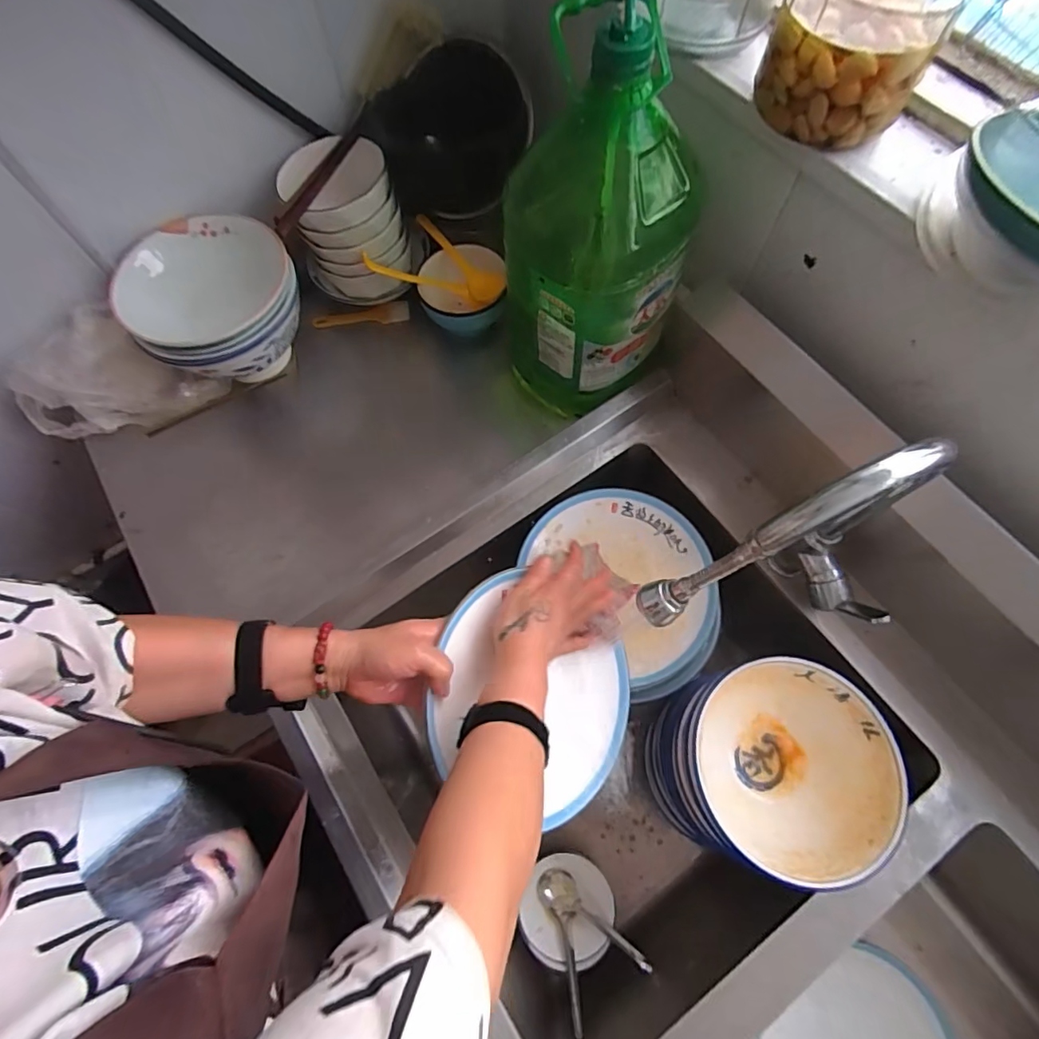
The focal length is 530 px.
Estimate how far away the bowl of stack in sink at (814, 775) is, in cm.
55.4
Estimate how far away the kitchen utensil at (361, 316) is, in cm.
84.8
